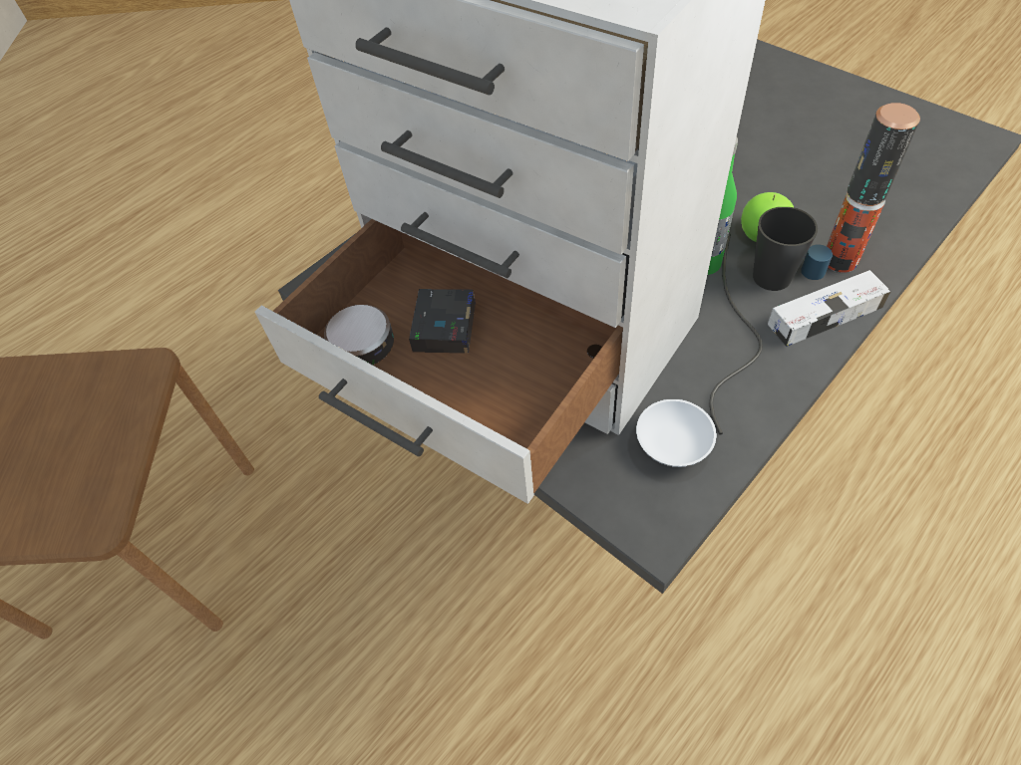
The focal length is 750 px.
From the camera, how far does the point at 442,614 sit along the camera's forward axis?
1.601 meters

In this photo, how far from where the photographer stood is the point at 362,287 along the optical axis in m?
1.040

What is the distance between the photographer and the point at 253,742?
4.843 ft

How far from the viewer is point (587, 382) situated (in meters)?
0.834

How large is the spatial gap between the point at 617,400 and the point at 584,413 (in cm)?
9.4

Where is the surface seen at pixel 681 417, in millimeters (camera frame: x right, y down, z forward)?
(233, 48, 1019)

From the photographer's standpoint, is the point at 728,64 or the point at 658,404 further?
the point at 658,404

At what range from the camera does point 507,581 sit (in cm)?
163.4

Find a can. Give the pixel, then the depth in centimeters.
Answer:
(851, 234), 109.6 centimeters

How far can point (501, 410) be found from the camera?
0.908m

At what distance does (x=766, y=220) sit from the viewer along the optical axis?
111.1cm

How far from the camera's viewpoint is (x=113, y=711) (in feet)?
5.014

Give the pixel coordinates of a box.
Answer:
(443,321)

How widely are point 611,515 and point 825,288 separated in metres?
0.476

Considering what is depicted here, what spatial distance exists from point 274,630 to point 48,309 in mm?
1289

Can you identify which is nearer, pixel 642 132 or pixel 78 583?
pixel 642 132

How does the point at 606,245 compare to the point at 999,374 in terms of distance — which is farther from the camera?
the point at 999,374

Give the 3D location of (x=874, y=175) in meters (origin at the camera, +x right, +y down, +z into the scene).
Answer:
(0.492, -0.279, 1.010)

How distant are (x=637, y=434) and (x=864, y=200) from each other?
46.4 centimetres
